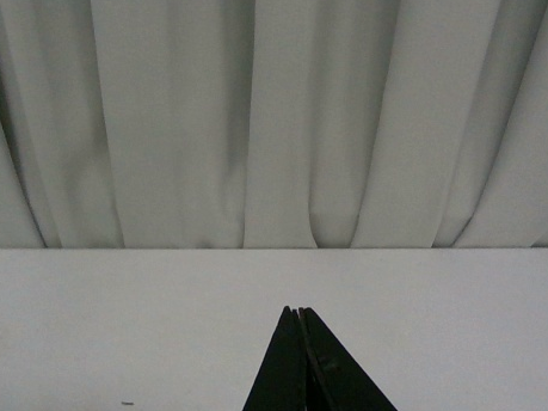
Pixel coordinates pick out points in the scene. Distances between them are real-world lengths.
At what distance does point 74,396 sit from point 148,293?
137 mm

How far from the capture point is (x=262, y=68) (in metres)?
0.422

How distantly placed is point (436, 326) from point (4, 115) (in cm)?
48.8

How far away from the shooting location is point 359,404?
7.0 cm

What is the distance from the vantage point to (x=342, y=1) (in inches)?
16.31

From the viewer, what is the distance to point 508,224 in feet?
1.858

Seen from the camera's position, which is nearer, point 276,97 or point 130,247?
point 276,97

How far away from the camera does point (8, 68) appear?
433 mm

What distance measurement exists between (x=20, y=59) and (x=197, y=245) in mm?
276

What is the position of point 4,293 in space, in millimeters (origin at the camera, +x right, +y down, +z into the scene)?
(-292, 95, 492)

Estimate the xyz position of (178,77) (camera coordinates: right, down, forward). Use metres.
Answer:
(-0.089, -0.119, 0.437)

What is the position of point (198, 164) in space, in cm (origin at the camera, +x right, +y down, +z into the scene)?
(-7.9, -4.3, 49.6)

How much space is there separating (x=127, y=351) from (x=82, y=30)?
29.9cm

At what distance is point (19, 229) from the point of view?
21.40 inches

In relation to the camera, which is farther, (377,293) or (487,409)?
(377,293)

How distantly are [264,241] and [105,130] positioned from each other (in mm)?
221

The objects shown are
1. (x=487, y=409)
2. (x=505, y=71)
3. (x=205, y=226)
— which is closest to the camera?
(x=487, y=409)

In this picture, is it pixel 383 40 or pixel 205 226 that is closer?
pixel 383 40

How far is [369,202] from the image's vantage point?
531 mm

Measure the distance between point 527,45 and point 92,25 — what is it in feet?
1.301

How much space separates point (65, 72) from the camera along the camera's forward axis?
1.438ft

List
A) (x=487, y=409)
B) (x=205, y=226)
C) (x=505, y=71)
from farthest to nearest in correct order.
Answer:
(x=205, y=226)
(x=505, y=71)
(x=487, y=409)

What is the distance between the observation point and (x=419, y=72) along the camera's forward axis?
1.422 feet
